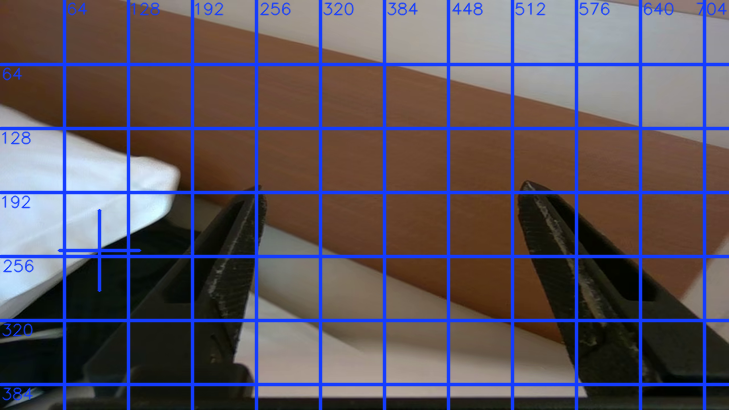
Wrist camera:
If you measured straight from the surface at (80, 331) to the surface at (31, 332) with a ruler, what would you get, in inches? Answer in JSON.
{"estimate_in": 2}
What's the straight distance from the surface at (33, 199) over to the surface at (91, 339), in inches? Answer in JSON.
{"estimate_in": 8}
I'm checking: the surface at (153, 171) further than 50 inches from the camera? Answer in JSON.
{"estimate": false}
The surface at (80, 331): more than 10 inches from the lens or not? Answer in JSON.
{"estimate": true}
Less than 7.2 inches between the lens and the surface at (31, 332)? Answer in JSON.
{"estimate": false}
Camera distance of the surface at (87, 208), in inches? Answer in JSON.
{"estimate_in": 17}
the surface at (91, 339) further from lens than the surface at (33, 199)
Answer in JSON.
{"estimate": true}
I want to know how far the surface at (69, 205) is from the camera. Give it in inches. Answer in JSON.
{"estimate_in": 16}
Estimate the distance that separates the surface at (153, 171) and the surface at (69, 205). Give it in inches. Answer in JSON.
{"estimate_in": 4}
